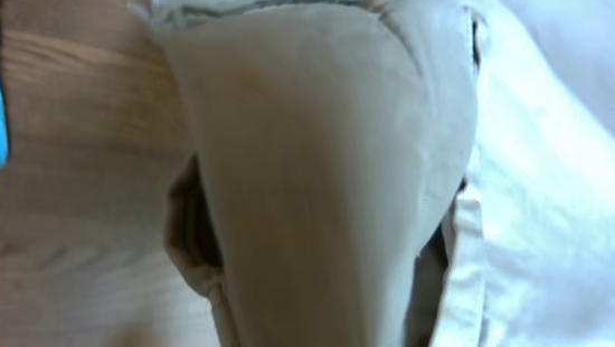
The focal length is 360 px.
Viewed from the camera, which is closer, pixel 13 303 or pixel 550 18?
pixel 13 303

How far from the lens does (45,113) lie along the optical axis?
0.266 meters

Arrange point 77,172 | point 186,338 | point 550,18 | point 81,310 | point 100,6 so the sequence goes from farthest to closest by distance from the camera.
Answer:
point 550,18 > point 186,338 > point 81,310 > point 77,172 > point 100,6

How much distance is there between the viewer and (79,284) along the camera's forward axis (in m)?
0.302

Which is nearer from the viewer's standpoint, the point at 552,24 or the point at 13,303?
the point at 13,303

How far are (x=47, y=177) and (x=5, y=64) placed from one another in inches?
3.36

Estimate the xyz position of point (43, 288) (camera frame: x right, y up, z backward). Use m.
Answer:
(-0.223, -0.097, -0.294)

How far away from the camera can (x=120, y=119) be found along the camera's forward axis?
0.921ft

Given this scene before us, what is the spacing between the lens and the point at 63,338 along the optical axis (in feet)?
1.012

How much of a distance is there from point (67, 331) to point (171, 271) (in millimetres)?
104

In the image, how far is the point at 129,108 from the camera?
281 mm

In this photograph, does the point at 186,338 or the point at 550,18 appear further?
the point at 550,18

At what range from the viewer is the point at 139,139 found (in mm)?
288

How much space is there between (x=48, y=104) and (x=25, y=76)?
0.024 m

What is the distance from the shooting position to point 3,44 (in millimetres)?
249

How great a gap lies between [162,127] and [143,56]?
0.180 feet

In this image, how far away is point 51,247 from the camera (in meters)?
0.289

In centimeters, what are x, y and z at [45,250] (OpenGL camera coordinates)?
(-21.6, -6.3, -28.8)

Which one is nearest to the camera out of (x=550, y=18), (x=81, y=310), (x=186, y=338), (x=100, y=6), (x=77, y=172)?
(x=100, y=6)

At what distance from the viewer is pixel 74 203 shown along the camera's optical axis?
28.6 centimetres

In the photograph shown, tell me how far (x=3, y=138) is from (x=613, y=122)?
59.0cm

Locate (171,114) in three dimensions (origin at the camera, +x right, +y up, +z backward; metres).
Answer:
(-0.110, 0.047, -0.290)

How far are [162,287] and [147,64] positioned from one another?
19.2 cm
